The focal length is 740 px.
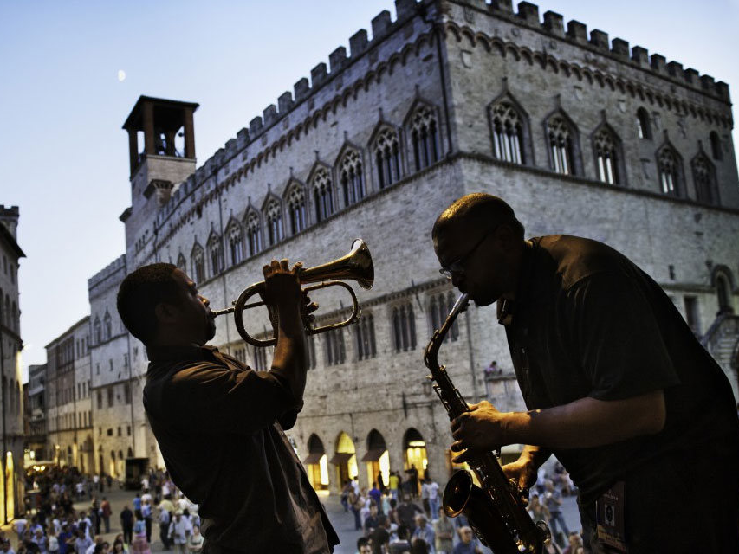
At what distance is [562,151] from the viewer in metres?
28.6

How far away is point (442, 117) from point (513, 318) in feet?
78.8

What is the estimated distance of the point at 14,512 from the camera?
113 ft

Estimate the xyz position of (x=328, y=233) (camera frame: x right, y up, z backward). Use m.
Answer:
(-1.71, 1.84, -30.99)

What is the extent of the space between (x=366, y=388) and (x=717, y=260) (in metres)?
17.2

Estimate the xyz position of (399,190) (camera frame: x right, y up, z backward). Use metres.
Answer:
(1.13, 3.25, -27.51)

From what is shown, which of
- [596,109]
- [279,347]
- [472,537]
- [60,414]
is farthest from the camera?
[60,414]

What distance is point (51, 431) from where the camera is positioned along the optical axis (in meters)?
79.8

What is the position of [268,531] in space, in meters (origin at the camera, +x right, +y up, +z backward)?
(-0.39, -0.98, -2.83)

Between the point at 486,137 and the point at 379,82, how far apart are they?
5.11 metres

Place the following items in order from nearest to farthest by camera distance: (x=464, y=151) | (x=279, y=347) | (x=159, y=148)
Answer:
(x=279, y=347), (x=464, y=151), (x=159, y=148)

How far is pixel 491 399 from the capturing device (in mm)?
23957

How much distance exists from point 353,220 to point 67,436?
55.0 m

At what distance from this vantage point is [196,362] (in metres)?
2.94

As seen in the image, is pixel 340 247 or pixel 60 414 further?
pixel 60 414

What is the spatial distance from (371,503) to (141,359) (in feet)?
122

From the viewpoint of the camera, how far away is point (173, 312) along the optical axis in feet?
10.0

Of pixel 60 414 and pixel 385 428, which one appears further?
pixel 60 414

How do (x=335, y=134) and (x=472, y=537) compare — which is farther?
(x=335, y=134)

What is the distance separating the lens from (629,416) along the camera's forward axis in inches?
84.4

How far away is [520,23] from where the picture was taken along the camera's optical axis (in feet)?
92.5

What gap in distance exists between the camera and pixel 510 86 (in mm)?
27453

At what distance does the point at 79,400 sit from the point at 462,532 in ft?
213
